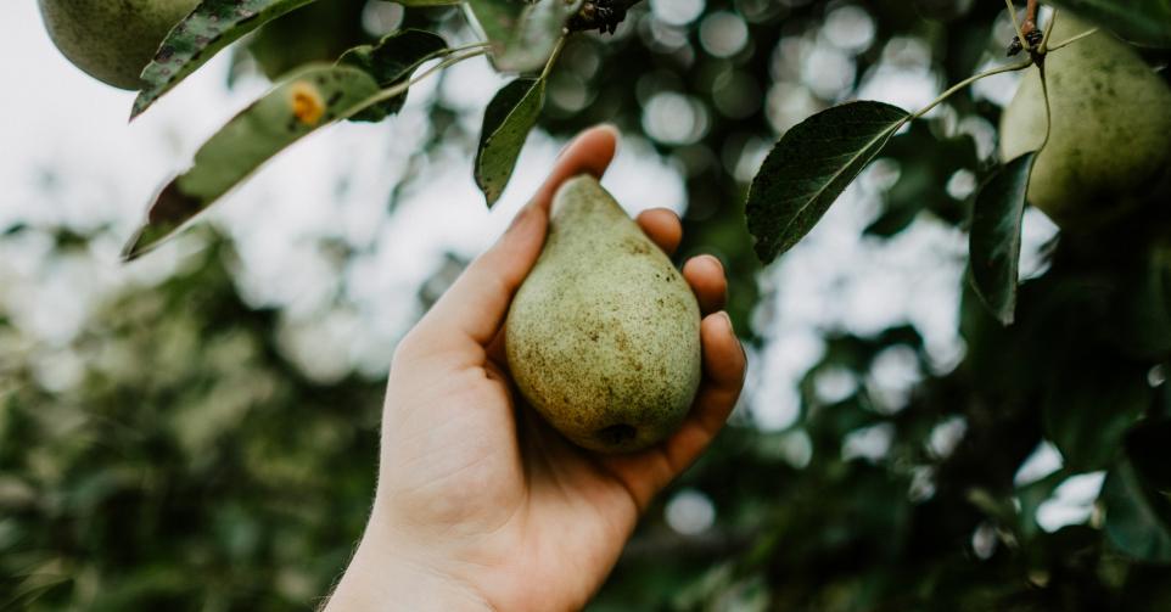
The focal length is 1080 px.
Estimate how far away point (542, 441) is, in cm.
48.1
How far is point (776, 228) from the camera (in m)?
0.34
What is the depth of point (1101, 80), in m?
0.38
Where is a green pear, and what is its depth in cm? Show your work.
Position in the image: (603, 327)
Endpoints: (578, 177), (625, 449)
Apparent span = √((625 − 578)² + (449 − 177)²) = 276 px
Real span ≈ 10.0 cm
Depth = focal length × real span ÷ apparent span = 1080 × 10.0 ÷ 276 = 39.1 cm
